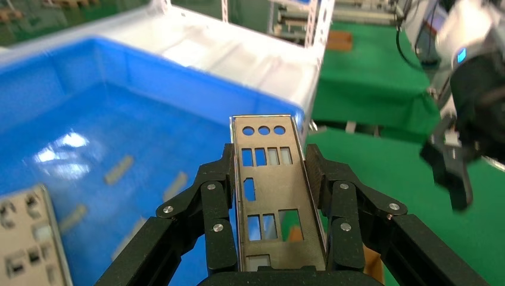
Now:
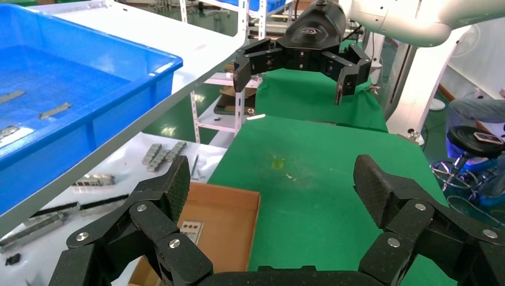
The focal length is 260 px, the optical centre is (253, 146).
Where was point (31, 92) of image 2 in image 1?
[138, 157]
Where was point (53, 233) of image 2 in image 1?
hidden
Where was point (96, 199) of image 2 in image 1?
hidden
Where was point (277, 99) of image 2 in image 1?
[324, 100]
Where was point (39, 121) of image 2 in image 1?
hidden
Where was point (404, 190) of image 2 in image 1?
on the gripper
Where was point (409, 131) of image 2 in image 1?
hidden
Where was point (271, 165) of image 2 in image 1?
hidden
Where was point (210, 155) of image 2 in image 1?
hidden
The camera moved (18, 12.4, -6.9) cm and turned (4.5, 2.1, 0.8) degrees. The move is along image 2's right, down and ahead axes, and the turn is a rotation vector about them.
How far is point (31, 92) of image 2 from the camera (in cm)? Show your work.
Match in image 1: (138, 157)
Lens distortion: small
Without the rotation = (138, 157) rotated by (-4.5, -2.1, -0.8) degrees = (126, 180)
Disparity in x = 126 - 31 = 95 px
Pixels from centre = 126 - 253 = -127 px
Depth = (focal length * move right - pixels from centre * move ahead) / disparity = (260 * 18 - (-127) * (-6.9)) / 95 = (4680 - 876.3) / 95 = 3803.7 / 95 = 40.0 cm
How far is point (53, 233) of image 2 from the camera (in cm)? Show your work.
Match in image 1: hidden, so can't triangulate
Estimated depth: about 66.7 cm
